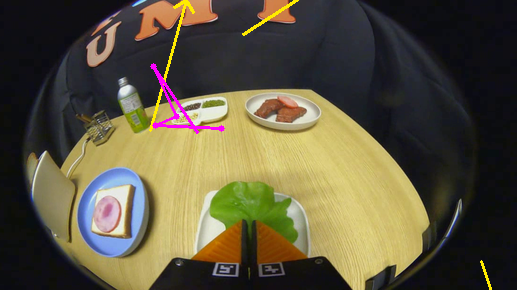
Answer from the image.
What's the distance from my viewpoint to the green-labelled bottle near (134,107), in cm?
30.3 cm
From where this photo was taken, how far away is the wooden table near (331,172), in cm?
24.6 cm
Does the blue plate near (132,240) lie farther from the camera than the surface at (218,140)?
no
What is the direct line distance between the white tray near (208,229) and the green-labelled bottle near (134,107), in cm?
39.0 cm
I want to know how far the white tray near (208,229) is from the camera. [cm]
15.5 cm
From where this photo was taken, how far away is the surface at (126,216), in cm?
13.3 cm
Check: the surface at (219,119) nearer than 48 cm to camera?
yes
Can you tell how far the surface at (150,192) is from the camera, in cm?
19.5 cm
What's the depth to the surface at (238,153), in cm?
28.0 cm
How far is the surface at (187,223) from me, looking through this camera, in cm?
16.2 cm
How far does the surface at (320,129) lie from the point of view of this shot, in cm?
36.5 cm
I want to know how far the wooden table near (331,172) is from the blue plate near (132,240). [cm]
32.3 cm
